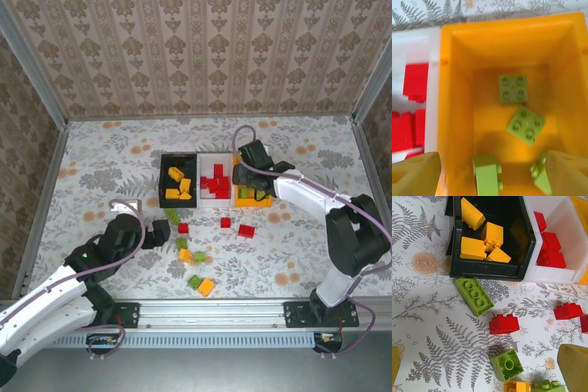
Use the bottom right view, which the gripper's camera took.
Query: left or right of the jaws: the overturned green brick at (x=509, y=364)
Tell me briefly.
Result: Going by the photo, right.
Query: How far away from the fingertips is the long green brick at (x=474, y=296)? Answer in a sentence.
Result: I'd put it at 154 millimeters.
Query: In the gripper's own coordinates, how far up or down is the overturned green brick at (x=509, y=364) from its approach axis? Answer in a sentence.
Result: Jog 105 millimeters down.
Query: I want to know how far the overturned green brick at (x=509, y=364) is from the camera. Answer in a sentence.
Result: I'd estimate 211 millimeters.
